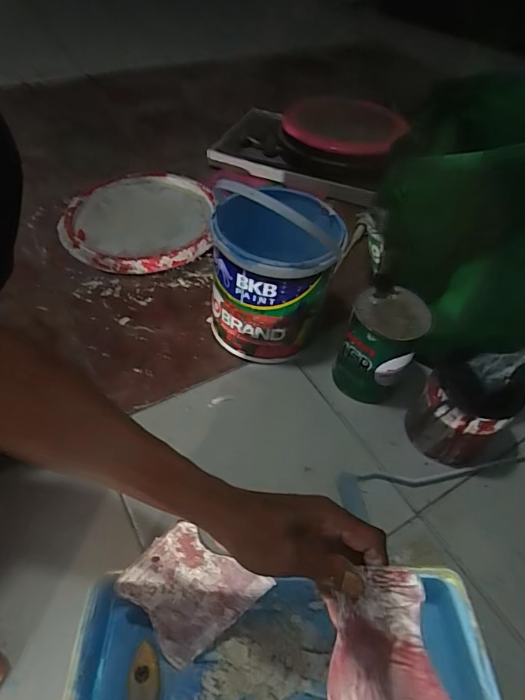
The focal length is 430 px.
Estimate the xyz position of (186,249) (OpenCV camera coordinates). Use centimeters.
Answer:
(-13.7, -18.1, 77.7)

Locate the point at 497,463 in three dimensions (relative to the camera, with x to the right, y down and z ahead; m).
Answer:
(0.314, 0.152, 0.578)

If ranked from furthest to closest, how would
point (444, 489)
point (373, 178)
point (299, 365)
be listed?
1. point (373, 178)
2. point (299, 365)
3. point (444, 489)

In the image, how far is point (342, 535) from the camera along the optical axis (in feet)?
1.043

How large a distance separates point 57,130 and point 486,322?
1.047 metres

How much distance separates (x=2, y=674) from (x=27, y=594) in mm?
66

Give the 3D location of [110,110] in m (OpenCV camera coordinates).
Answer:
(-0.407, -0.640, 1.153)

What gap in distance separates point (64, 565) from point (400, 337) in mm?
458

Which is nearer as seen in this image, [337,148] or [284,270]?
[284,270]

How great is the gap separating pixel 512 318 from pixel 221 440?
0.452m

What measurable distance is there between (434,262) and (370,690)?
0.493m

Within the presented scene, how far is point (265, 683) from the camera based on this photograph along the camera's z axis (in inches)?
16.03

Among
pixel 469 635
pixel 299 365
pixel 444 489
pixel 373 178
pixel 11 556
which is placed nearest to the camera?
pixel 469 635

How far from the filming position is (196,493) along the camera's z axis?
1.110 ft

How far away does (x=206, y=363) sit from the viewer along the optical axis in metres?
0.653

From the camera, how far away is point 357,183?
2.950 ft

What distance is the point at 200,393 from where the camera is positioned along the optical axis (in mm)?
620

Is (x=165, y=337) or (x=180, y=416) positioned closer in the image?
(x=180, y=416)

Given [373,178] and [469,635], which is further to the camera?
[373,178]

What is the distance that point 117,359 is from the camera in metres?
0.654

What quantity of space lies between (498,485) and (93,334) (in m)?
0.622

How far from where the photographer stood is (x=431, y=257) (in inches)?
23.27

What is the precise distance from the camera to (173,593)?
408mm
